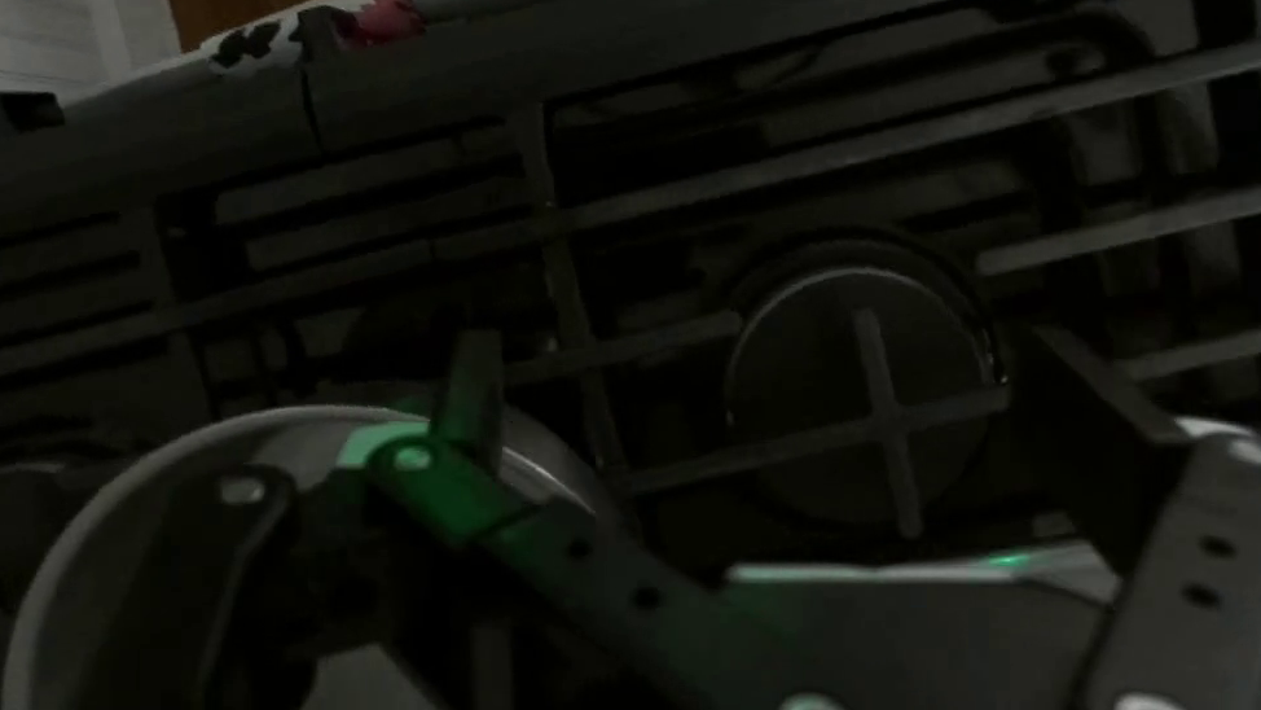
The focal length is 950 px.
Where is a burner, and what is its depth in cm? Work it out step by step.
Position in the image: (813, 314)
Edge pixels: (830, 522), (882, 236)
Size in pixels = √((882 − 830)² + (522 − 236)²) = 291 px
Actual size ≈ 12.0 cm
Distance from the camera = focal length × actual size / size in pixels = 950 × 12.0 / 291 = 39.2 cm
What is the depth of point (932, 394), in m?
0.384
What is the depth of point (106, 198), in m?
0.352
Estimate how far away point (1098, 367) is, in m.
0.139
